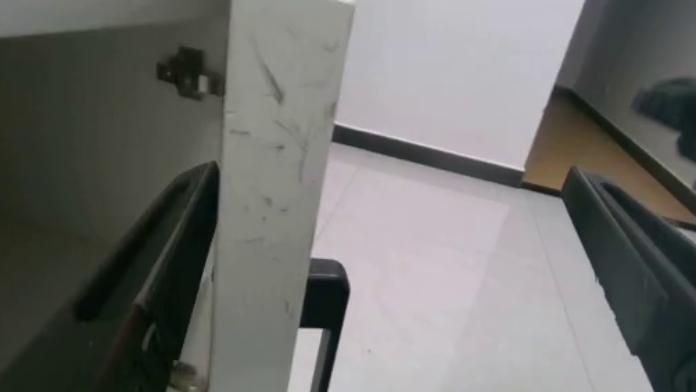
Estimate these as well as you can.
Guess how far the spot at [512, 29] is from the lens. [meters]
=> 1.618 m
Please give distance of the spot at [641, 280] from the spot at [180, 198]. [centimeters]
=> 10.1 cm
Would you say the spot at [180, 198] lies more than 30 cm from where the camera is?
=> no
